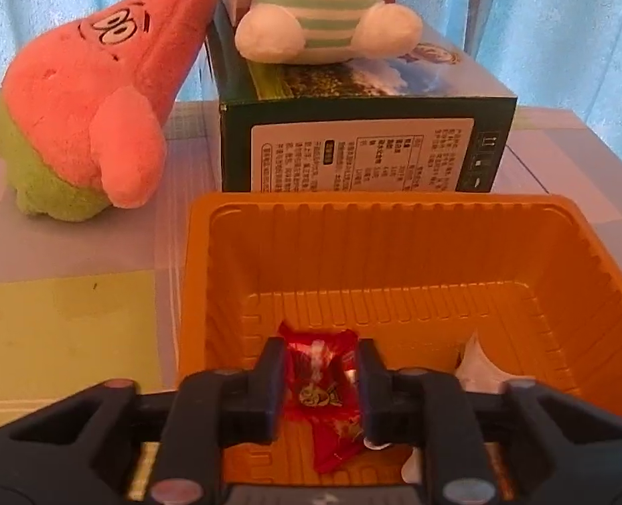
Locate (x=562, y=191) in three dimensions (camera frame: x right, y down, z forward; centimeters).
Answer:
(25.0, -5.9, 45.3)

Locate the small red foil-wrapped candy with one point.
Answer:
(321, 384)

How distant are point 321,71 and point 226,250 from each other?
0.127 m

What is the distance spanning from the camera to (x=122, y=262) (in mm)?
342

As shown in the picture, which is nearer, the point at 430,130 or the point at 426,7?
the point at 430,130

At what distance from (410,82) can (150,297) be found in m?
0.221

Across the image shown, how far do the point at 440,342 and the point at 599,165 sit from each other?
0.346 m

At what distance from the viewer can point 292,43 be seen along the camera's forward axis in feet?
0.869

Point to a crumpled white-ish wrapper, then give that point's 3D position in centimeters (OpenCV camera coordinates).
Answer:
(479, 371), at (9.5, 6.9, 27.0)

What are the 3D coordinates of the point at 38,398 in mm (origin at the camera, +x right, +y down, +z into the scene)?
(-162, 89, 258)

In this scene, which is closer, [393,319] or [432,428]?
[432,428]

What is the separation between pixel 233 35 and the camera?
1.106 ft

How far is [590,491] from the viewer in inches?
2.18

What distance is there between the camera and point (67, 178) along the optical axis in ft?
1.046

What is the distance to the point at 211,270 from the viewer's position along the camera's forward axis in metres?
0.267

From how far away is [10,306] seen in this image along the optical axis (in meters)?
0.301

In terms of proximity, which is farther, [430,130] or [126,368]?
[430,130]

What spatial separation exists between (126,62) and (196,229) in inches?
6.06

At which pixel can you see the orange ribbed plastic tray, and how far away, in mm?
[612, 286], 278 mm

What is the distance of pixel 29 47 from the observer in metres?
0.312
